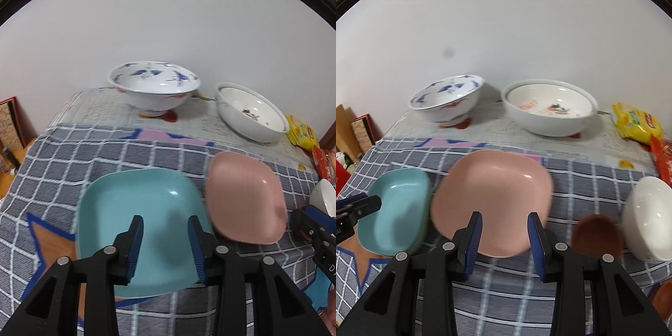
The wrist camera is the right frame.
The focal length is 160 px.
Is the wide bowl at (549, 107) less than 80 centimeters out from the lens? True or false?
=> True.
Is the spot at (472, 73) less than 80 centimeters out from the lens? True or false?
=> True.
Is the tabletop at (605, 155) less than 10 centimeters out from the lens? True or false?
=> False.
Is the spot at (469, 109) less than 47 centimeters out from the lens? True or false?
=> True.
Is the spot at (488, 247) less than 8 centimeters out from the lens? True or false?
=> False.
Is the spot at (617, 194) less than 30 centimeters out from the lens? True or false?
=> True.
